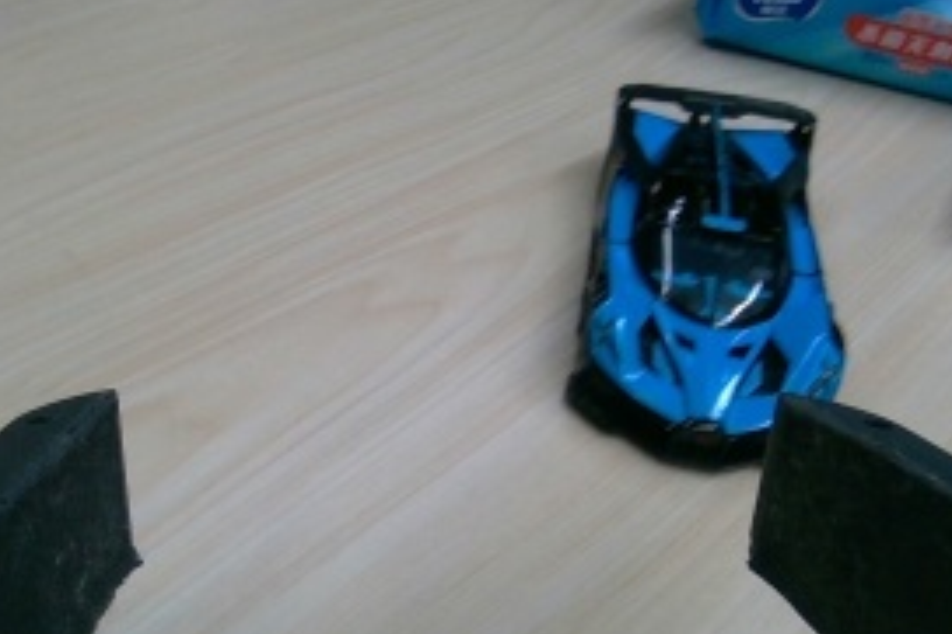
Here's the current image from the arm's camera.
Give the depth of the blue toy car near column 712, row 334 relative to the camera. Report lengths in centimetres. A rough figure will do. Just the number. 20
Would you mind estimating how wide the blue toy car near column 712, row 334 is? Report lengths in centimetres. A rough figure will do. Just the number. 6
